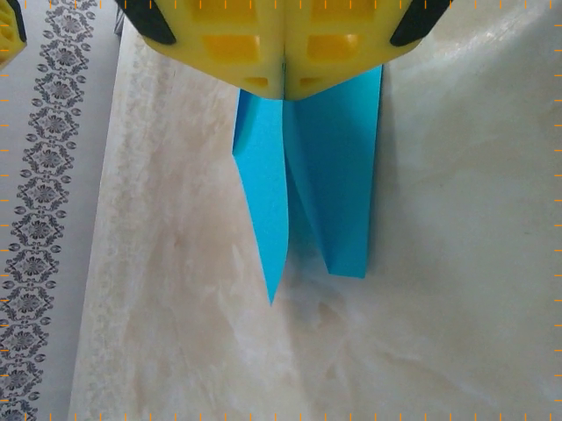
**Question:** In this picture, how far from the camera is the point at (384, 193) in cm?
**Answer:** ~10.7 centimetres.

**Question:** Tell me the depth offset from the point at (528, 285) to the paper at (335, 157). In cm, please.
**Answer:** ~4.7 centimetres.

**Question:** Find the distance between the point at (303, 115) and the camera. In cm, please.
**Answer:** ~13.0 centimetres.

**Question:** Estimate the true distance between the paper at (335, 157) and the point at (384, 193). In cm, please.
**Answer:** ~2.3 centimetres.

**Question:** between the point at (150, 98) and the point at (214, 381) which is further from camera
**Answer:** The point at (150, 98).

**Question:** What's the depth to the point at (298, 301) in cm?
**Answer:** ~13.3 centimetres.

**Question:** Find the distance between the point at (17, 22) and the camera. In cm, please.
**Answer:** ~26.0 centimetres.

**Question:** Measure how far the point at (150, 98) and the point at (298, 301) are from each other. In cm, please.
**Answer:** ~30.9 centimetres.

